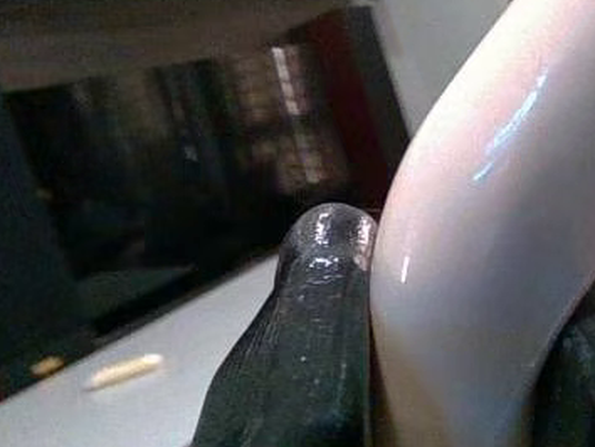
Question: Say the depth of the surface at x=558, y=326. Report lengths in millimetres.
Answer: 62

Question: dist the surface at x=362, y=350 to the surface at x=494, y=165? Report lengths in millimetres.
Answer: 22

Question: If I'm looking through this camera, how far away is the surface at x=400, y=244? Report lengths in millimetres.
Answer: 68

